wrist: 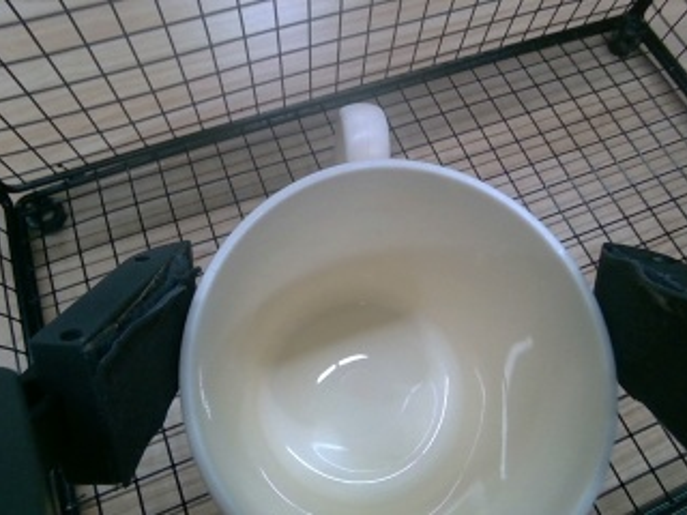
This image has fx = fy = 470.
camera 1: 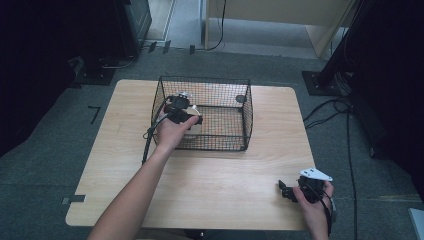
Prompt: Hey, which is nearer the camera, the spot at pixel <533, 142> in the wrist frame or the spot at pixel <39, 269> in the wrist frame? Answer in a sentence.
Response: That would be the spot at pixel <39, 269> in the wrist frame.

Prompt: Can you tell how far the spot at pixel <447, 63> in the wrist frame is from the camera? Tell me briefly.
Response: Somewhere near 233 millimeters.

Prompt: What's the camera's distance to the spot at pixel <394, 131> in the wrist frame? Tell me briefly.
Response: Somewhere near 222 millimeters.

